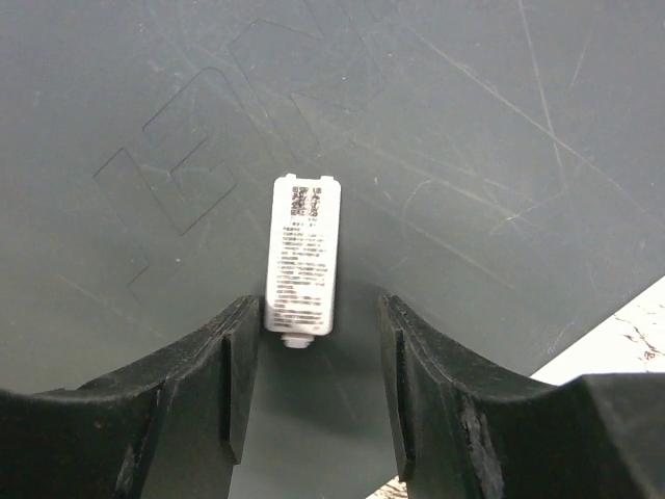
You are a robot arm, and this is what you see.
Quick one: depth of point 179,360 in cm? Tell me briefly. I'd say 8.7 cm.
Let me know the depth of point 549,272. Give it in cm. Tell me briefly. 15.0 cm, roughly.
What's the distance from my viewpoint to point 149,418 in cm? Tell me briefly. Approximately 6.1 cm.
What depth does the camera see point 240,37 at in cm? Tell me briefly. Roughly 14.3 cm.
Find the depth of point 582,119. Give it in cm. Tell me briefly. Approximately 14.2 cm.
